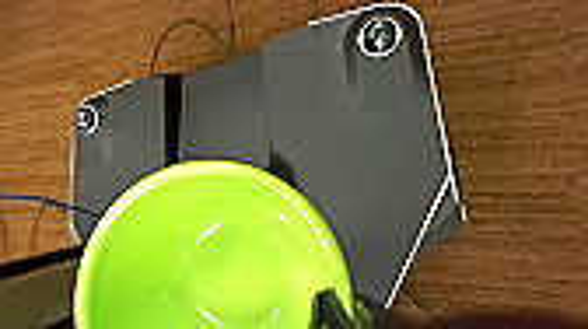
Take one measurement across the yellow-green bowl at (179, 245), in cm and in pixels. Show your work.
Real size ≈ 11.0 cm
Edges: (85, 245), (337, 245)
Apparent size = 337 - 85 = 252 px
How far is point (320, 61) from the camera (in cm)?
44.8
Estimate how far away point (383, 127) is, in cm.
40.9
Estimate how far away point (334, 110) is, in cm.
43.3
